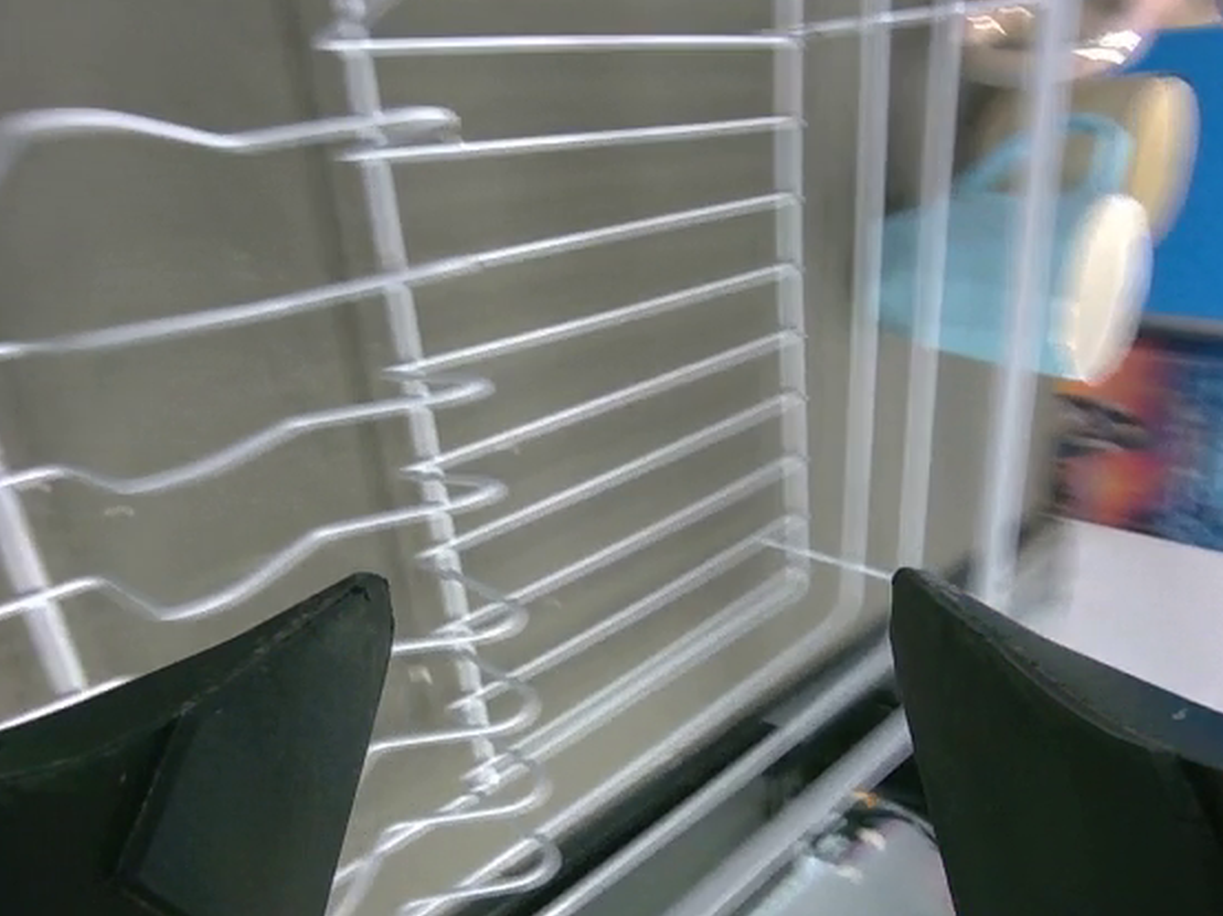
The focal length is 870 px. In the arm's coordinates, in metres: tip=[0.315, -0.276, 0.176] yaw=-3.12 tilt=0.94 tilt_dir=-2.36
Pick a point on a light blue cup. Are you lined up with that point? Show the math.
Light blue cup: at (1098, 224)
Spot straight below the gripper: (278, 442)
Gap right in the image ≈ 0.312 m
Gap up in the image ≈ 0.061 m
Image right, in the arm's axes = (cos(yaw), sin(yaw)) = (cos(-3.12), sin(-3.12)) = (-1.000, -0.022)
Image up, in the arm's axes = (-sin(yaw), cos(yaw)) = (0.022, -1.000)
Move = gap right × image right + gap up × image up = 0.312 × (-1.000, -0.022) + 0.061 × (0.022, -1.000) = (-0.311, -0.068) m
Goal = tip + move = (0.315, -0.276) + (-0.311, -0.068) = (0.004, -0.344) m
Length of the move = √((-0.311)² + (-0.068)²) = 0.318 m
Lined up (within 0.02 m)? 0.318 ≥ 0.02, so no
